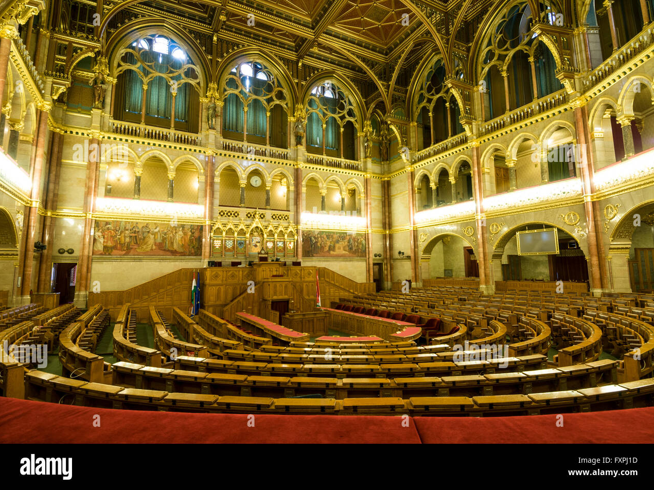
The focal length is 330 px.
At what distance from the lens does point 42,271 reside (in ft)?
45.0

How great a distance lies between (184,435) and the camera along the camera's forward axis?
1884 mm

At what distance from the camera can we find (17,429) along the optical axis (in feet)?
6.35

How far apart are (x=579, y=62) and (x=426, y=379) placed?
15495mm

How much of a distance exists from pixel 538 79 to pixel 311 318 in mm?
15928

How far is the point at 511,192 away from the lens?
51.3 ft

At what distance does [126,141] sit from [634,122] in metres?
23.2

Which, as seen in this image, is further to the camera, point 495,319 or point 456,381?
point 495,319

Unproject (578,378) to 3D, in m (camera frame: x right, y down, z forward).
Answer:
(3.05, 1.63, 3.95)

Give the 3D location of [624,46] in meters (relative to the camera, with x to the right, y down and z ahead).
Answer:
(10.01, -6.69, 10.92)

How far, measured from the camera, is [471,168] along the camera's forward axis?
17.8 metres

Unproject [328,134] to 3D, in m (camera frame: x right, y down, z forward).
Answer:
(0.11, -7.66, 22.66)

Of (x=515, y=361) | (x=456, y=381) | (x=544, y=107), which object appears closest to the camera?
(x=456, y=381)

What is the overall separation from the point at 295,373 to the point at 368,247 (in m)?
17.6

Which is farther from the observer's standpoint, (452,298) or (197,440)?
(452,298)

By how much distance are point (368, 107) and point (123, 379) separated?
22289 millimetres

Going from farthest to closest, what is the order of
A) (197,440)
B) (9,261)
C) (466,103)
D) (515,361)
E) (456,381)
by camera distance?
(466,103) → (9,261) → (515,361) → (456,381) → (197,440)

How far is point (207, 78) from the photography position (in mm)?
17978

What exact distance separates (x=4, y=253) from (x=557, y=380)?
1554 cm

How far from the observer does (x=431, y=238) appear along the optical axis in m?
19.6

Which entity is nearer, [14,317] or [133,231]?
[14,317]

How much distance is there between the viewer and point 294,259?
19245 millimetres

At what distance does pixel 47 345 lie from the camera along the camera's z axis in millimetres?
7128
